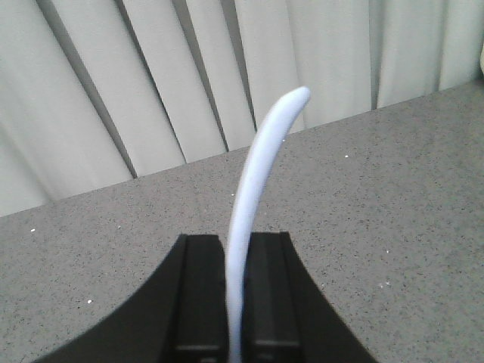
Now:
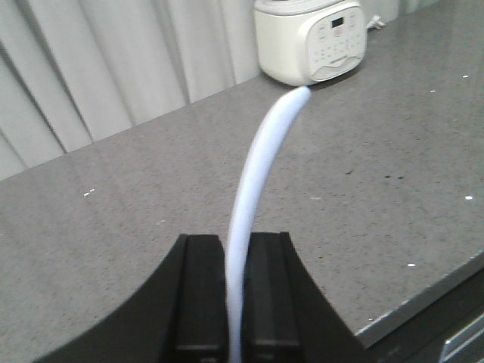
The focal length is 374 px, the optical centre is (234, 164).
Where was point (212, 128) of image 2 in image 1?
[423, 150]
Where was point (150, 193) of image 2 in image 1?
[354, 234]
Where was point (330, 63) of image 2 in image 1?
out of view
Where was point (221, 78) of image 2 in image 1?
[427, 80]
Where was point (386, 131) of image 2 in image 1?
out of view
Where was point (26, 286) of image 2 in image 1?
hidden
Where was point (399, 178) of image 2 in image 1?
out of view
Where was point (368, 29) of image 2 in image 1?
out of view
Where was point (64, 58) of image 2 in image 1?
[256, 42]
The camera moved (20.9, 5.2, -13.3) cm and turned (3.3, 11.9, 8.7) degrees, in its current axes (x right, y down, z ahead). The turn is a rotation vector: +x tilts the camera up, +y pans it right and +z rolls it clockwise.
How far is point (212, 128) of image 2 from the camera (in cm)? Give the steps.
Same point in image 1: (423, 150)
Lens distortion: small
Corrected for the turn = (423, 150) rotated by (-3.3, -11.9, -8.7) degrees = (331, 151)
Disparity in x = 331 - 212 = 119 px
Pixels from centre = 331 - 234 = 97 px
Depth = (focal length * move right - pixels from centre * move ahead) / disparity = (374 * 20.9 - 97 * (-13.3)) / 119 = (7816.6 - (-1290.1)) / 119 = 9106.7 / 119 = 76.5 cm
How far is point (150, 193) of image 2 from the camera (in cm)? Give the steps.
Same point in image 1: (354, 234)
Lens distortion: small
Corrected for the turn = (354, 234) rotated by (-3.3, -11.9, -8.7) degrees = (284, 240)
Disparity in x = 284 - 150 = 134 px
Pixels from centre = 284 - 234 = 50 px
Depth = (focal length * move right - pixels from centre * move ahead) / disparity = (374 * 20.9 - 50 * (-13.3)) / 134 = (7816.6 - (-665)) / 134 = 8481.6 / 134 = 63.3 cm
